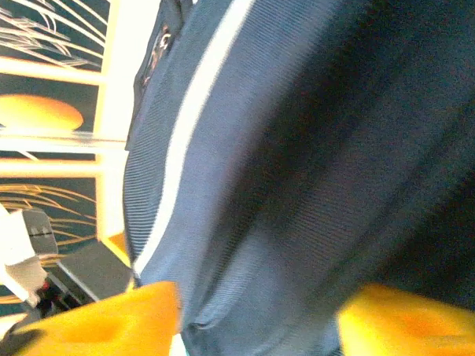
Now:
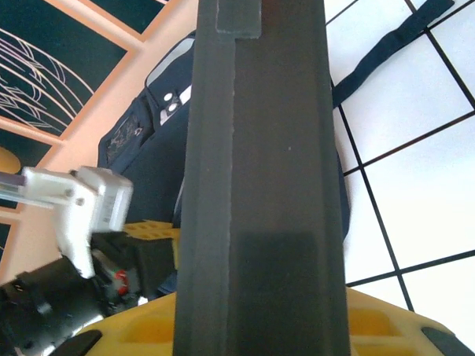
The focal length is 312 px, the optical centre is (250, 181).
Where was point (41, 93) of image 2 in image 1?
[54, 20]
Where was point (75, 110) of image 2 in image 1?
[101, 32]
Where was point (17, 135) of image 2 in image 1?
[60, 82]
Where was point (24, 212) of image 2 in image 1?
[104, 163]
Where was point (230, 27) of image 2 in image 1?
moved
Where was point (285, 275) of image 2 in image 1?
moved
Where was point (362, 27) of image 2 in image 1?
out of view
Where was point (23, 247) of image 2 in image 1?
[112, 198]
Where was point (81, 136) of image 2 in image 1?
[122, 66]
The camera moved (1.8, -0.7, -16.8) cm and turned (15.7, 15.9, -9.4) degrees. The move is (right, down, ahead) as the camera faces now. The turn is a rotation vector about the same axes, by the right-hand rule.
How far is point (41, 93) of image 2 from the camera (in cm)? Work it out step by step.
Match in image 1: (54, 20)
Lens distortion: small
Without the rotation = (54, 20) rotated by (-15.7, -15.9, 9.4) degrees = (-30, 55)
Disparity in x = -30 − 41 = -71 px
Pixels from centre = -30 − 250 = -280 px
Depth = (focal length × move right − pixels from centre × move ahead) / disparity = (312 × 1.8 − (-280) × (-16.8)) / (-71) = (561.6 − 4704) / (-71) = -4142.4 / (-71) = 58.3 cm
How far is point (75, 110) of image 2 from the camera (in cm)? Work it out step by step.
Match in image 1: (101, 32)
Lens distortion: small
Without the rotation = (101, 32) rotated by (-15.7, -15.9, 9.4) degrees = (23, 81)
Disparity in x = 23 − 75 = -52 px
Pixels from centre = 23 − 250 = -227 px
Depth = (focal length × move right − pixels from centre × move ahead) / disparity = (312 × 1.8 − (-227) × (-16.8)) / (-52) = (561.6 − 3813.6) / (-52) = -3252 / (-52) = 62.5 cm
